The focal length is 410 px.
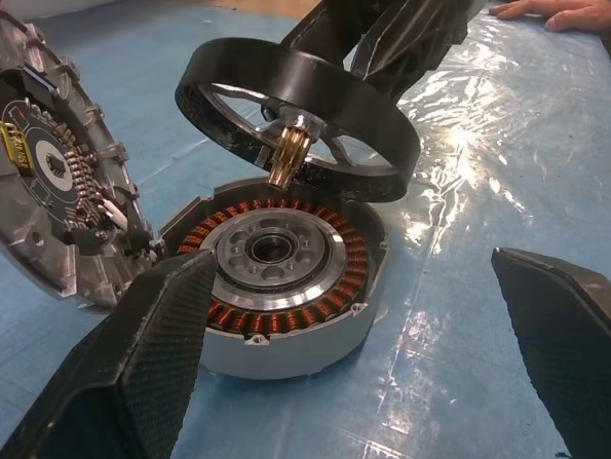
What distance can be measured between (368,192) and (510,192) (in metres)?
0.110

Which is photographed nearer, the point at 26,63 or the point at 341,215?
the point at 26,63

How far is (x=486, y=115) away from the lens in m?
0.312

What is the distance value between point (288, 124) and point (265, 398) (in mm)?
94

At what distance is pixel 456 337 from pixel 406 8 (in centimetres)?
12.2

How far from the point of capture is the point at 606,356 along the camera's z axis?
6.2 centimetres

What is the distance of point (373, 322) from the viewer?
16.4cm

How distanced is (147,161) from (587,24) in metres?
0.588

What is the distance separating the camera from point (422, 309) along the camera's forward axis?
0.552 feet

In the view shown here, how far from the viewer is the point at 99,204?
0.132 meters

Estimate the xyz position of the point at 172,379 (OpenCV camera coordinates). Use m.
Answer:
(-0.024, 0.028, 0.074)

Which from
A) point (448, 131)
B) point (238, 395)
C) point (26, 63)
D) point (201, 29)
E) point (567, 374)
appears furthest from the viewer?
point (201, 29)

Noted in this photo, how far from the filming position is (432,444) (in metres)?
0.128

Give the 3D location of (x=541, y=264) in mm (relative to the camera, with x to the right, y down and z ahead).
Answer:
(48, 7, 81)

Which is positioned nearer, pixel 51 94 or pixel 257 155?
pixel 51 94

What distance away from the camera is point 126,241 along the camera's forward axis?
13.6 cm

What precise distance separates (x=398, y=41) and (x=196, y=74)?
0.065 meters

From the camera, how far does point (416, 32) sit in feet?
0.424

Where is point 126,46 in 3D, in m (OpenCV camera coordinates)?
(-0.196, -0.202, 0.440)

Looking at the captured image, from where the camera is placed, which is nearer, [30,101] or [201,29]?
[30,101]

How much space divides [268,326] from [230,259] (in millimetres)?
32

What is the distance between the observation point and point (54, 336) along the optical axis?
16.1 centimetres

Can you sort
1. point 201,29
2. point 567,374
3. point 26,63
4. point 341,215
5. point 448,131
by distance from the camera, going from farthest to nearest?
point 201,29 → point 448,131 → point 341,215 → point 26,63 → point 567,374
